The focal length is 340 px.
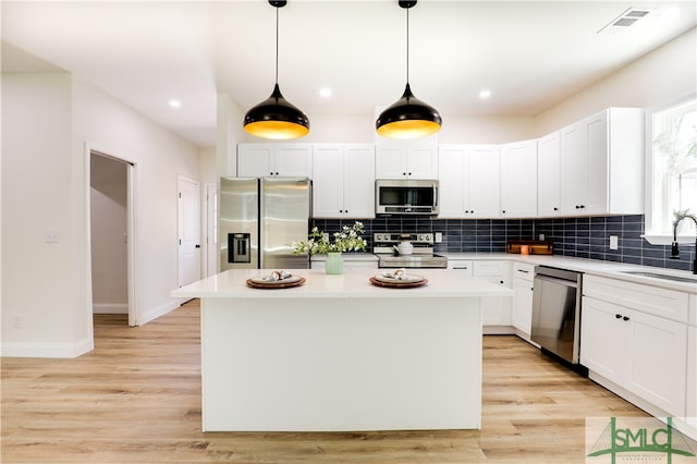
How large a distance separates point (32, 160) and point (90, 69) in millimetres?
1040

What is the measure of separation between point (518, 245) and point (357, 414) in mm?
3156

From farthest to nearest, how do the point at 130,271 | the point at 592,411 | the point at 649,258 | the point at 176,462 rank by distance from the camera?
the point at 130,271
the point at 649,258
the point at 592,411
the point at 176,462

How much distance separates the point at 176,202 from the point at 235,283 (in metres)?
3.86

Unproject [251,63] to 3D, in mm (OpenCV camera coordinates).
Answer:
(-888, -1534, 3064)

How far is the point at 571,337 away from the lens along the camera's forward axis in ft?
9.32

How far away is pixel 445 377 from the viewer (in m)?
2.06

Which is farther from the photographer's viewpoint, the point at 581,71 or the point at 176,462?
the point at 581,71

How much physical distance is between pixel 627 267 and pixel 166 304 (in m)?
5.48

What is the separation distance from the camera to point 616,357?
7.94 feet

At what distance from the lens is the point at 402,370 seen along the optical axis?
206cm

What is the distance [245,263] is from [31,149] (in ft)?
7.38

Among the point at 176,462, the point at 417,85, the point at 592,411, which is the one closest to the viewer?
the point at 176,462

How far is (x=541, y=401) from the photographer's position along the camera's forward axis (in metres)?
2.39

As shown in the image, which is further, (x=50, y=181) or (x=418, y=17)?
(x=50, y=181)

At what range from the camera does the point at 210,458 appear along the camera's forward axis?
1818mm

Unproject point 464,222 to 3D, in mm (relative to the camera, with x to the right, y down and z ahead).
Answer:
(1547, -123, 4484)

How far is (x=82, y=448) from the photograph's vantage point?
191 cm

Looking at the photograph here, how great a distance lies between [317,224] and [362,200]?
714 millimetres

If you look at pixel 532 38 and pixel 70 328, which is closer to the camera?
pixel 532 38

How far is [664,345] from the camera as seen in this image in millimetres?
2070

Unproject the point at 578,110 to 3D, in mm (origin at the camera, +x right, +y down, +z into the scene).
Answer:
(2518, -1328, 3676)

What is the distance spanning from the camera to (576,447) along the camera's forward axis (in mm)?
1910
